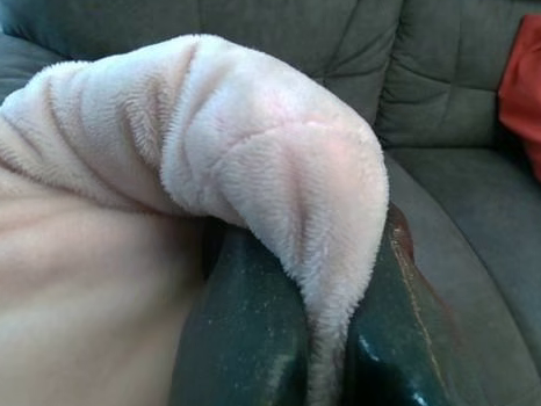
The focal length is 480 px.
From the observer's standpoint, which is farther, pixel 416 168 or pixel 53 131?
pixel 416 168

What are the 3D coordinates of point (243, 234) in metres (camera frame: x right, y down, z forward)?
(-0.004, 0.005, 0.071)

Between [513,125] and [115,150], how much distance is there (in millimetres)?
986

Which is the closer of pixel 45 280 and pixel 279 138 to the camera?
pixel 279 138

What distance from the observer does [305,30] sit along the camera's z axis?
0.766m

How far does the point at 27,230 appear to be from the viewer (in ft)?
0.299

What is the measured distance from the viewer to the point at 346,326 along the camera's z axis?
0.196ft

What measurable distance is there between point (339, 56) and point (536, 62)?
0.405m

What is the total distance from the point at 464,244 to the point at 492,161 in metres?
0.299

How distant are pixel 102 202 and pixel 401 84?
879 mm

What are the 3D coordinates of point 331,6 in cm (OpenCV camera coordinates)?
(10.2, -33.4, 77.8)

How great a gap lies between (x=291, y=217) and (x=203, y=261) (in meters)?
0.038

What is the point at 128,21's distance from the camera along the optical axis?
0.640 meters

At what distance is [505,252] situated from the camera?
740 mm

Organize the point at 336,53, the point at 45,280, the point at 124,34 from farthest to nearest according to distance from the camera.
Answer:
the point at 336,53 → the point at 124,34 → the point at 45,280

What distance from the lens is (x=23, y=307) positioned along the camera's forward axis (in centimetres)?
8.6

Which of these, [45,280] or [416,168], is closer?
[45,280]

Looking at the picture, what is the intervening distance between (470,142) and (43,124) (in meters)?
1.006

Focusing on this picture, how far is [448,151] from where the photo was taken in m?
0.959

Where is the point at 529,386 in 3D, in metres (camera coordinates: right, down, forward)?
(0.333, 0.236, 0.617)

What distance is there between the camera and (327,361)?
60mm

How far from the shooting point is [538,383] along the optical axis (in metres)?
0.628

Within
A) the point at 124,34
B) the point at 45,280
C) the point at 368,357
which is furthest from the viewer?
the point at 124,34
